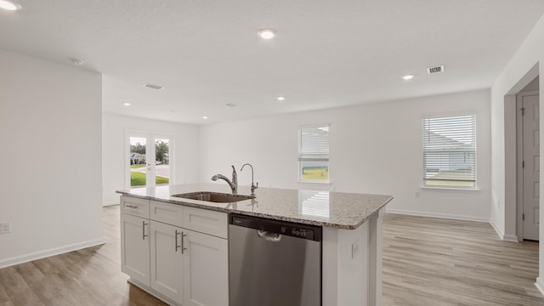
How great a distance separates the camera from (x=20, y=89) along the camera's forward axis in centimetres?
309

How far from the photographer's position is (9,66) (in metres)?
3.02

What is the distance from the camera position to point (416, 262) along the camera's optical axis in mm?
3104

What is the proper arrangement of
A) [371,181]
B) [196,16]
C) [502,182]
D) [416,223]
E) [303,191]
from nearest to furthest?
[196,16], [303,191], [502,182], [416,223], [371,181]

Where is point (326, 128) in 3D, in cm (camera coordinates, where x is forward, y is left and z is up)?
(670, -135, 60)

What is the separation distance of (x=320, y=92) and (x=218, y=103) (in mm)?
2213

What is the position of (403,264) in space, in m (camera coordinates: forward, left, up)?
(3.03, -1.46, -1.24)

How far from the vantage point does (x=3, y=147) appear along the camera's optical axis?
2.97m

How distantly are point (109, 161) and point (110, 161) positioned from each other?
22 mm

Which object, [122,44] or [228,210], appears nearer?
[228,210]

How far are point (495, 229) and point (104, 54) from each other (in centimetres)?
606

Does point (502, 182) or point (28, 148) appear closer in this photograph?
point (28, 148)

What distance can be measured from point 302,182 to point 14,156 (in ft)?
18.0

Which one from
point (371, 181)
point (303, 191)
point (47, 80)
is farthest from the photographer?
point (371, 181)

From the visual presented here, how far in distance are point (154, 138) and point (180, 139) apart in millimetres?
942

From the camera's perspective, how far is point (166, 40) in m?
2.71

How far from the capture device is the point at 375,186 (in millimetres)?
5922

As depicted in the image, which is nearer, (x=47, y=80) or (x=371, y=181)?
(x=47, y=80)

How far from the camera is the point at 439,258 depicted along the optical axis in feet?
10.5

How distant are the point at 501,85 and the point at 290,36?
3.41 meters

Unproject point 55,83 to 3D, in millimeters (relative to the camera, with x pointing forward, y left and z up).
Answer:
(3375, 2683, 859)

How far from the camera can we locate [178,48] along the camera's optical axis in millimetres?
2900

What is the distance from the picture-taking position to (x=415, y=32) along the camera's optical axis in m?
2.57
